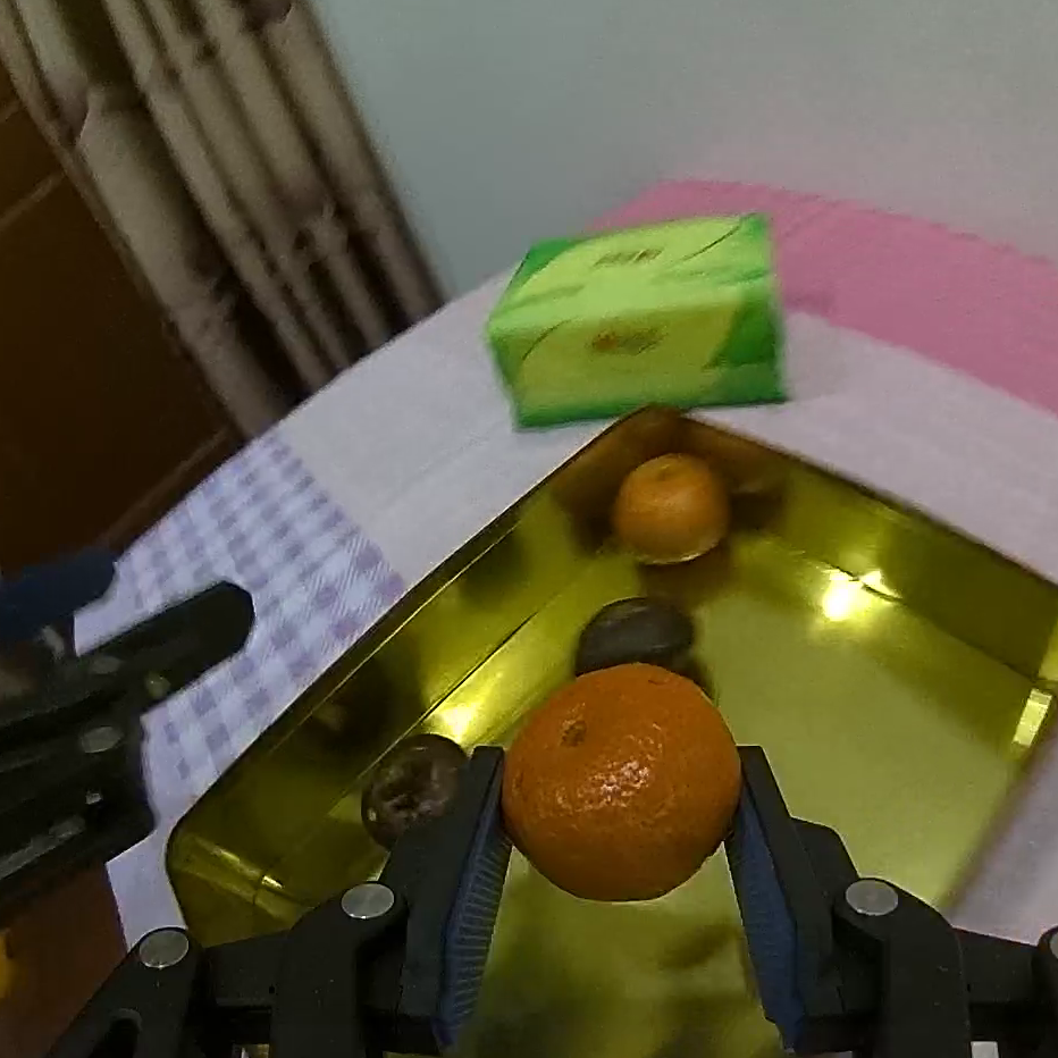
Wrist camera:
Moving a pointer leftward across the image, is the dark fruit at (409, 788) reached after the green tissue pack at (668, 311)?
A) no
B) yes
B)
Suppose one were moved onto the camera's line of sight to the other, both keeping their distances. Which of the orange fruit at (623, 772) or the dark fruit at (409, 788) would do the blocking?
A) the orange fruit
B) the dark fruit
A)
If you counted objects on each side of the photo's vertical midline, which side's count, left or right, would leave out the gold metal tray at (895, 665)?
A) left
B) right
A)
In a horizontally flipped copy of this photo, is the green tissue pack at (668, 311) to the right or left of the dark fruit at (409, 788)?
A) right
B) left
B)
